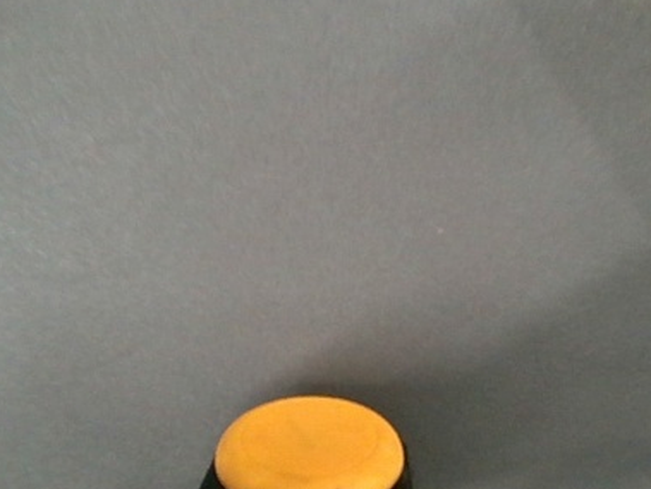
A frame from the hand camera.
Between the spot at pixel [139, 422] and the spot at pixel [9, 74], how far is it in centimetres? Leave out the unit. 8.6
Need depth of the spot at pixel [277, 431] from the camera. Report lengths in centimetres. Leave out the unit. 14.1
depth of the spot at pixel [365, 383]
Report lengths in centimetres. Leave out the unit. 16.1
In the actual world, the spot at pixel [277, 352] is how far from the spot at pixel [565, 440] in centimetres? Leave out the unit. 7.4
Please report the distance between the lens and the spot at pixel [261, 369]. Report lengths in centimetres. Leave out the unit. 16.0
